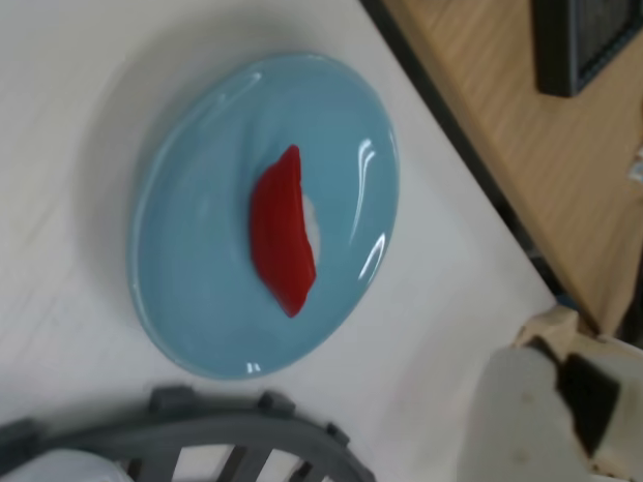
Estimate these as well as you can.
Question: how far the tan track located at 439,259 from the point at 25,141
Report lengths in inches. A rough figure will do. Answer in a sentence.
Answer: I don't see the tan track anywhere in the frame.

Question: What's the camera's distance to the point at 328,37 in inches? A rough figure will do. Tell me briefly.
Answer: 5 inches, roughly.

